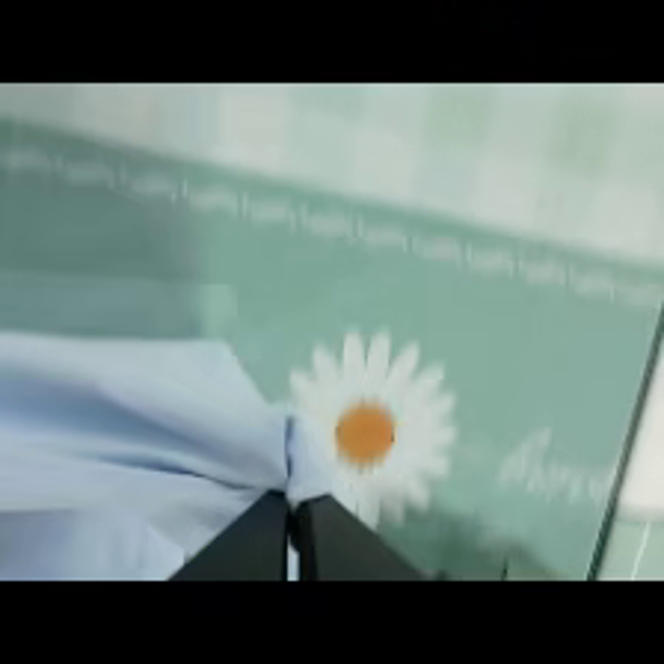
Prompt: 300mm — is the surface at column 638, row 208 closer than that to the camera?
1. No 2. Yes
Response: 1.

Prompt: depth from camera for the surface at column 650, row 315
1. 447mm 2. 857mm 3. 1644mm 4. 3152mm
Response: 1.

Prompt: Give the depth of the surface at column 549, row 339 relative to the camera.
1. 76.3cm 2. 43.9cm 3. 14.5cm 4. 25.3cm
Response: 2.

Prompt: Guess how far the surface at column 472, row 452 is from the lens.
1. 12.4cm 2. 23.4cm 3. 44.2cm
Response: 3.

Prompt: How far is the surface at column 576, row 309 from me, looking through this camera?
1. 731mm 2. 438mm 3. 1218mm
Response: 2.

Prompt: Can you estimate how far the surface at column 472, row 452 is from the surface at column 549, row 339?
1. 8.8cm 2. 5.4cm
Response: 1.

